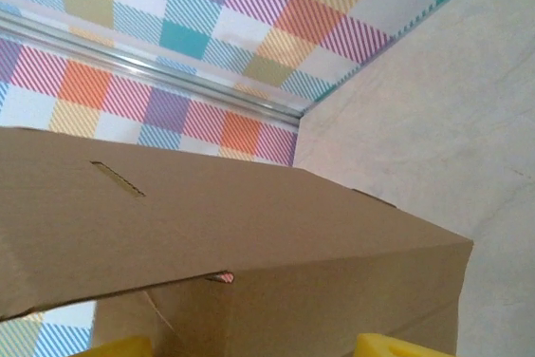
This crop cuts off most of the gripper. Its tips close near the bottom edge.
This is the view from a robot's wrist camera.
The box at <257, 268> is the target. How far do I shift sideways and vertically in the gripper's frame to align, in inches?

0.1 in to the right, 0.8 in up

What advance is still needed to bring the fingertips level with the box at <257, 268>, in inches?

About 0.3 in

